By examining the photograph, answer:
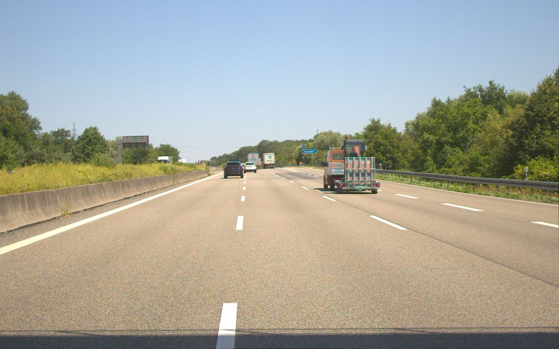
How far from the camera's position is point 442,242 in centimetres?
1941

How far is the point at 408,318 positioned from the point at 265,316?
1416mm

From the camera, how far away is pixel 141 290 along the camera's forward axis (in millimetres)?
11963

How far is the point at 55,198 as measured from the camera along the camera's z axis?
2614 centimetres

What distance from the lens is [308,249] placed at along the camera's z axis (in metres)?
17.8

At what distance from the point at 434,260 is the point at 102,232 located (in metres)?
8.73

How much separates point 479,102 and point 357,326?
70.2m

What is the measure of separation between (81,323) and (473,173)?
56.8 m

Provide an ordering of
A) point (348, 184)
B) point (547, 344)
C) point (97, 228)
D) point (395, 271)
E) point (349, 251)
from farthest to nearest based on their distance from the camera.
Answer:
1. point (348, 184)
2. point (97, 228)
3. point (349, 251)
4. point (395, 271)
5. point (547, 344)

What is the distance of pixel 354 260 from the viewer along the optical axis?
51.6 ft

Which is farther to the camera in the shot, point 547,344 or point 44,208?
point 44,208

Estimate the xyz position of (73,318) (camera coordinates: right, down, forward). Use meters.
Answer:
(-2.00, 1.44, 9.79)

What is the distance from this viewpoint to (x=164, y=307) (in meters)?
10.5

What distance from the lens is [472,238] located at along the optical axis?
2030 cm

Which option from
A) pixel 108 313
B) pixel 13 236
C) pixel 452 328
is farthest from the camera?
pixel 13 236

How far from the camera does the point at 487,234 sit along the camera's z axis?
2124 cm

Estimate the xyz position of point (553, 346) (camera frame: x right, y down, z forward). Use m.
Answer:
(2.33, 1.48, 8.44)

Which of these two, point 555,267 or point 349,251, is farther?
point 349,251

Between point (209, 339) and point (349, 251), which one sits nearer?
point (209, 339)

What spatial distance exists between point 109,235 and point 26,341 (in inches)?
476

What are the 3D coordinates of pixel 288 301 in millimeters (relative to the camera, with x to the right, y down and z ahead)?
(116, 1431, 11035)

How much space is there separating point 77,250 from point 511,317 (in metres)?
9.30

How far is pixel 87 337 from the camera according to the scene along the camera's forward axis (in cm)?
877
